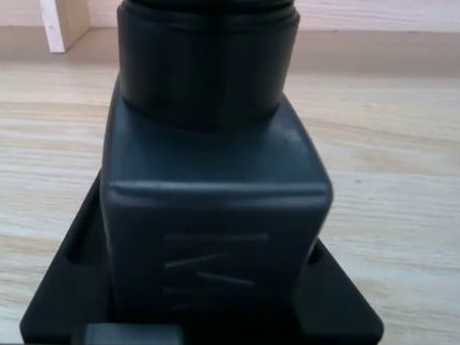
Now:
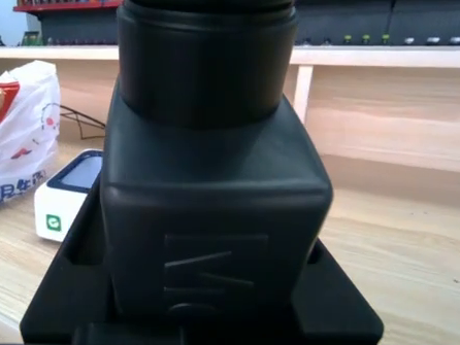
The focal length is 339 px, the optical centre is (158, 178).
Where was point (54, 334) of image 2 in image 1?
on the gripper
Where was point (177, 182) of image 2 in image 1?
on the gripper
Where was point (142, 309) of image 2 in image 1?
on the gripper
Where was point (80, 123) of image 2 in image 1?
out of view
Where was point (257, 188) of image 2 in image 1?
on the gripper
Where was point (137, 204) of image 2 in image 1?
on the gripper
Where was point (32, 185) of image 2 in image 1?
out of view
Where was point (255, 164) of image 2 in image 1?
on the gripper
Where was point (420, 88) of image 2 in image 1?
out of view
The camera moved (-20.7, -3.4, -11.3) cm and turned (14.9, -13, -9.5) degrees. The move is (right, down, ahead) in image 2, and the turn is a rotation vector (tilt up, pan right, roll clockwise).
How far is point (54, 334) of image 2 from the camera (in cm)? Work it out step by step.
In image 1: it moves with the camera, so can't triangulate
Depth ≈ 6.7 cm
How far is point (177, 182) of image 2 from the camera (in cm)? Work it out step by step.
In image 1: it moves with the camera, so can't triangulate
Depth ≈ 5.5 cm
